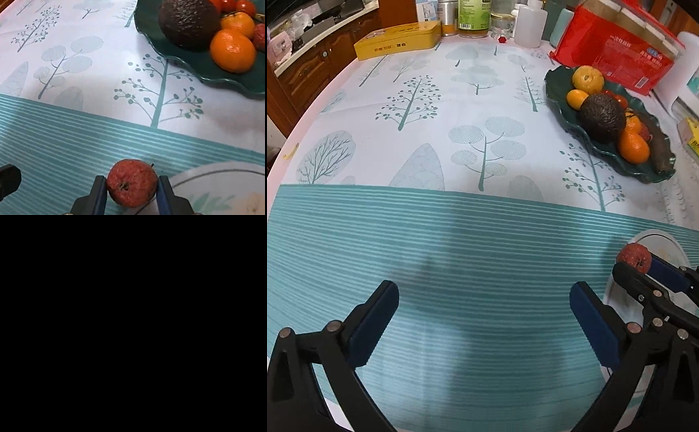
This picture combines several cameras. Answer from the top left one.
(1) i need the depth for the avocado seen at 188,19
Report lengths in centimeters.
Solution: 16.2 centimeters
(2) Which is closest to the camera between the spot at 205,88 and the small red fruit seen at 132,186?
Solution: The small red fruit seen at 132,186
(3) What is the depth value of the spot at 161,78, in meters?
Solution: 0.187 meters
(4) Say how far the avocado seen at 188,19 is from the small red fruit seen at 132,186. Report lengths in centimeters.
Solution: 14.9 centimeters
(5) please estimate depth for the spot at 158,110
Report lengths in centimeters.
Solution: 16.9 centimeters
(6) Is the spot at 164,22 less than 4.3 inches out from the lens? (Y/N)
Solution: N
